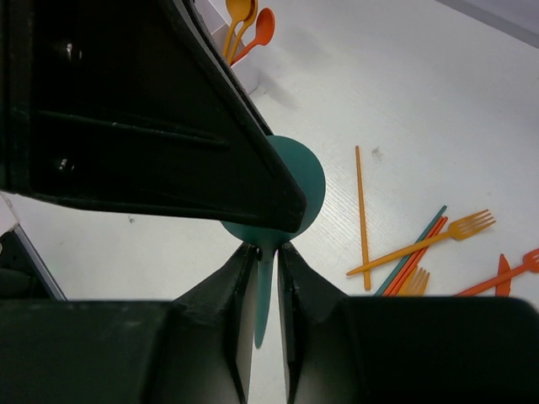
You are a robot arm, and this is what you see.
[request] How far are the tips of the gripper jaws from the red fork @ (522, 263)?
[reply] 35.7 centimetres in a straight line.
